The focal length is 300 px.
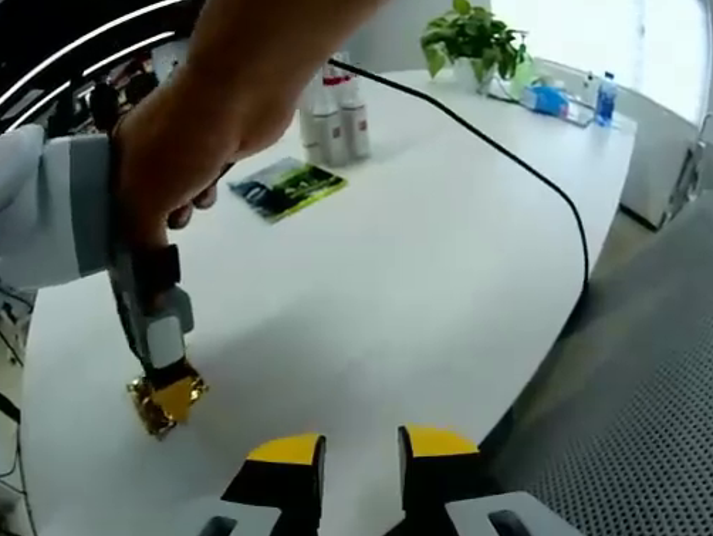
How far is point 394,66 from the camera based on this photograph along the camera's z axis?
2363 mm

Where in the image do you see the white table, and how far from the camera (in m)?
[442, 277], 0.247 m

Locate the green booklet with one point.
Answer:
(286, 186)

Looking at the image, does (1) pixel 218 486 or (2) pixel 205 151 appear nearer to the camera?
(2) pixel 205 151

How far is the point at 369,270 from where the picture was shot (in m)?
0.26

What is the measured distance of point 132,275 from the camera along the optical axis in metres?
0.11

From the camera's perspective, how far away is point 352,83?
371mm

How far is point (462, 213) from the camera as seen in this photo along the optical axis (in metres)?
0.31

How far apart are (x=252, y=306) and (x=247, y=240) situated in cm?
9.7

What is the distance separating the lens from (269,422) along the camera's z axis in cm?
17.0

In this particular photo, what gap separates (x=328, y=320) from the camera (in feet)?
0.74

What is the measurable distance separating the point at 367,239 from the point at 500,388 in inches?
7.16

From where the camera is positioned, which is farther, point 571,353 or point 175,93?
point 571,353

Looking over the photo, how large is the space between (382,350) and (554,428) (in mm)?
132

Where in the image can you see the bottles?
(333,124)

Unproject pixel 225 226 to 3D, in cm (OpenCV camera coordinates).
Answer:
(-15.9, -5.2, 34.0)

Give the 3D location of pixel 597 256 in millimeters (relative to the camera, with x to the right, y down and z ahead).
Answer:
(258, -18, 248)

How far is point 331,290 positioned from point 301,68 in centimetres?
18.1

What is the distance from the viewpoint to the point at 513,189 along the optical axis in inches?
13.69

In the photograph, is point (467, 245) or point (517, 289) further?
point (467, 245)
